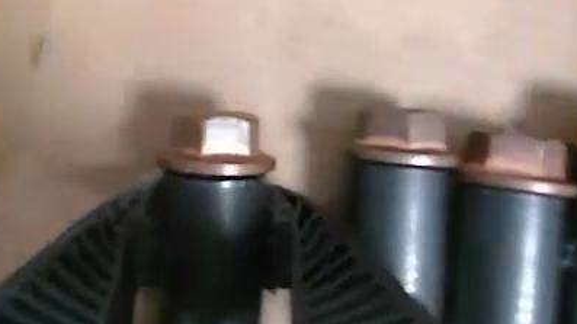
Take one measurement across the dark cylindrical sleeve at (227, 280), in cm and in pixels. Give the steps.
True size ≈ 1.7 cm
Opposite edges: (161, 278), (263, 282)
Size in the image = √((263 − 161)² + (282 − 278)²) = 102 px
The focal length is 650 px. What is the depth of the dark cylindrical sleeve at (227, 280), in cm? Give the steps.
Distance from the camera = focal length × true size / size in the image = 650 × 1.7 / 102 = 10.8 cm
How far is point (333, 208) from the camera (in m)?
0.122
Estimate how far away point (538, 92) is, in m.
0.121
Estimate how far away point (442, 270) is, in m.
0.104
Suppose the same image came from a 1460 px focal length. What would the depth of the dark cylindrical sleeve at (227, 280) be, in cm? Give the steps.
Distance from the camera = focal length × true size / size in the image = 1460 × 1.7 / 102 = 24.3 cm
